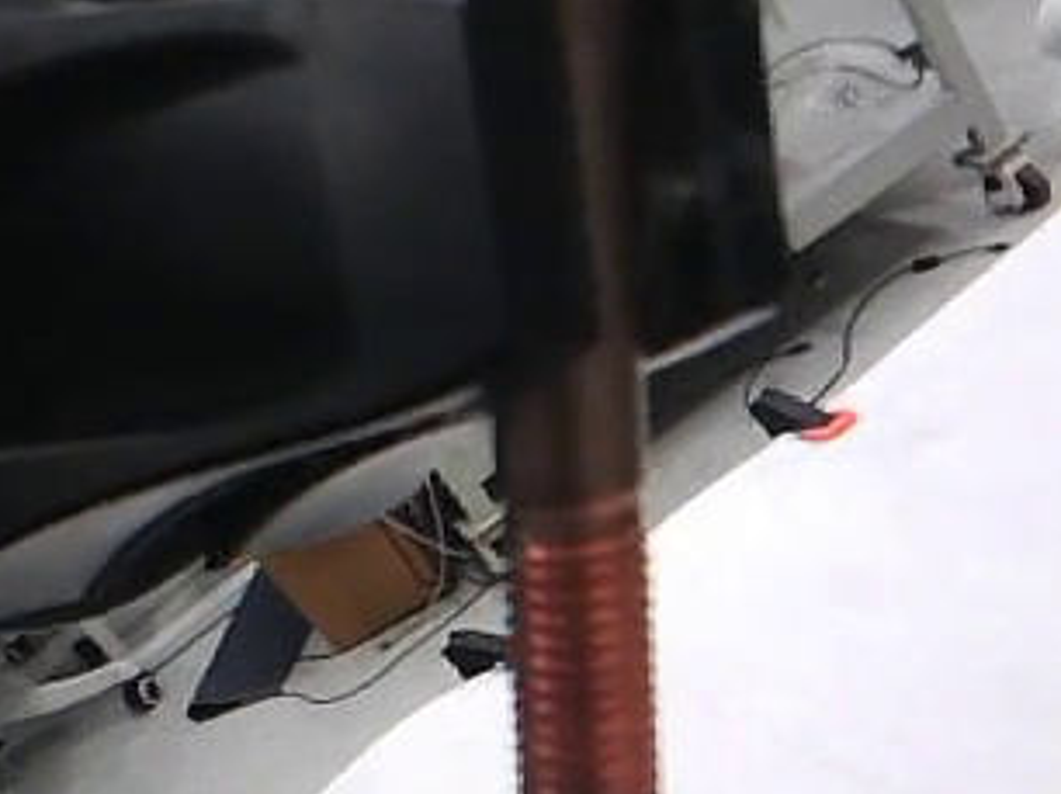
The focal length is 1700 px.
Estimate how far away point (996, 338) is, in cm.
71.6
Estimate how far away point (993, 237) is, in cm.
236.4
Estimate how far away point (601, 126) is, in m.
0.11
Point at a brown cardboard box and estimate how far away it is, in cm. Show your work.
Position in the image: (365, 580)
Opposite edges: (298, 606), (422, 544)
Size in the image = √((422 − 298)² + (606 − 544)²) = 139 px
Actual size ≈ 22.0 cm
Distance = focal length × actual size ÷ size in the image = 1700 × 22.0 ÷ 139 = 269.1 cm
